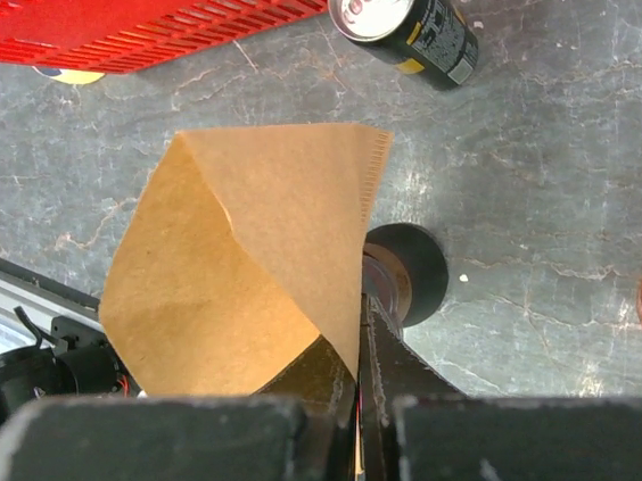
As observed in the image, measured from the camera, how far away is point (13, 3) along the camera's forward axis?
0.33 meters

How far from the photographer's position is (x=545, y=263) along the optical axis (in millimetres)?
371

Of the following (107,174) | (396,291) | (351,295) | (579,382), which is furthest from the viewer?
(107,174)

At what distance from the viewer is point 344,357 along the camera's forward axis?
3.72 inches

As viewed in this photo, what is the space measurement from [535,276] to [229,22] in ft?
1.08

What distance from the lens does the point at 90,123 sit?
0.59 meters

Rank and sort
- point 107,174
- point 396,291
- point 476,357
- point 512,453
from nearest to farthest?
point 512,453, point 396,291, point 476,357, point 107,174

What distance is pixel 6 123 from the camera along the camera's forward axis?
67.0 cm

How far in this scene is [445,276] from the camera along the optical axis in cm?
40.6

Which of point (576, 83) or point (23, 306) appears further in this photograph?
point (23, 306)

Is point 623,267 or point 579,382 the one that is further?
point 579,382

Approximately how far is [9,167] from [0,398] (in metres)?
0.33

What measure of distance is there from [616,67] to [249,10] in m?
0.28

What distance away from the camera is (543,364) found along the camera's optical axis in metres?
0.38

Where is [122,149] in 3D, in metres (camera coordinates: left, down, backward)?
(0.222, -0.102, -0.576)

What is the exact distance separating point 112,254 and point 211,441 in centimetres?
61.6

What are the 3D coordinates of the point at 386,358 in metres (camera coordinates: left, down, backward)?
(-0.013, 0.023, -0.093)

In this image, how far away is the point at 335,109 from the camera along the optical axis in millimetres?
445

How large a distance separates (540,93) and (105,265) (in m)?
0.51

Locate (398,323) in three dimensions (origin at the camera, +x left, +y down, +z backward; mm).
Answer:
(-55, 58, -337)

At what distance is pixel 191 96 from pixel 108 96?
121mm

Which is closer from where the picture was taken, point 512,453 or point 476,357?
point 512,453

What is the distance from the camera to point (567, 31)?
349mm
